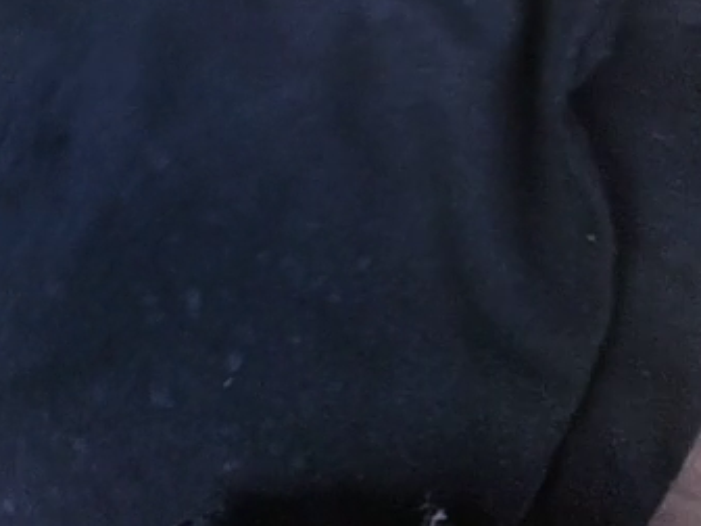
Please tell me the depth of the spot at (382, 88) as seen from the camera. That's 0.101 m.
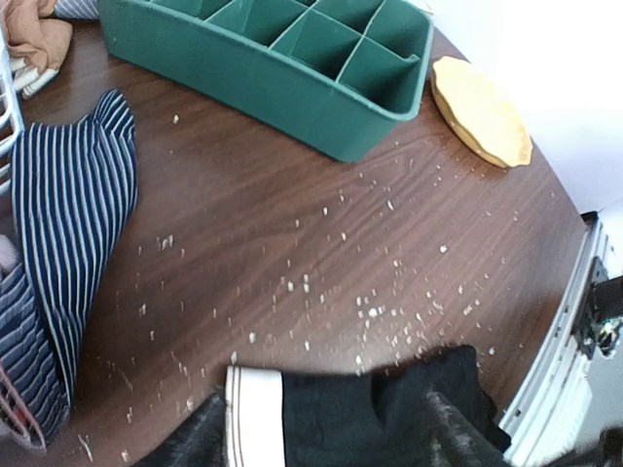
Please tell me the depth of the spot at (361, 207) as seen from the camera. That's 0.284 m.
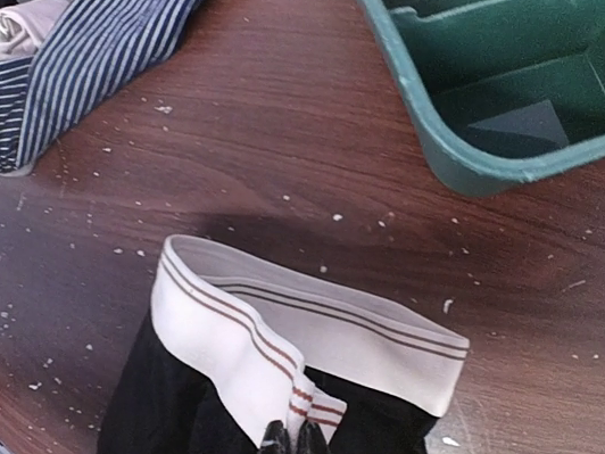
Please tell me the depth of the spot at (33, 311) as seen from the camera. That's 0.240 m.
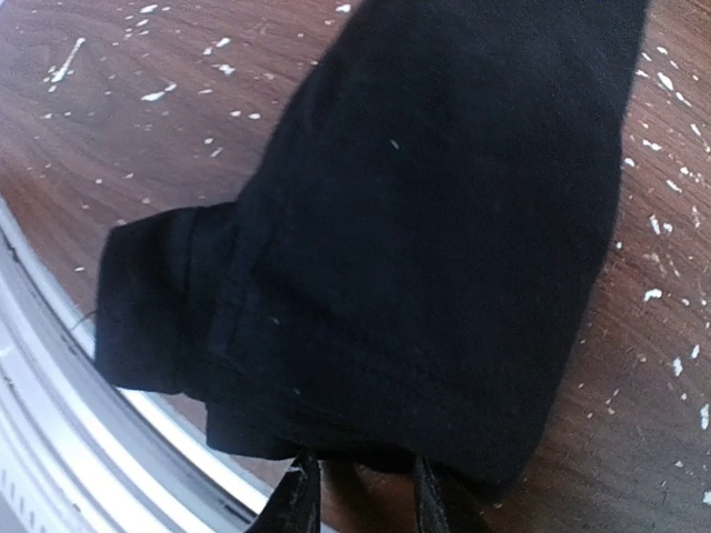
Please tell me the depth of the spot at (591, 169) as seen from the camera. That's 0.093 m.
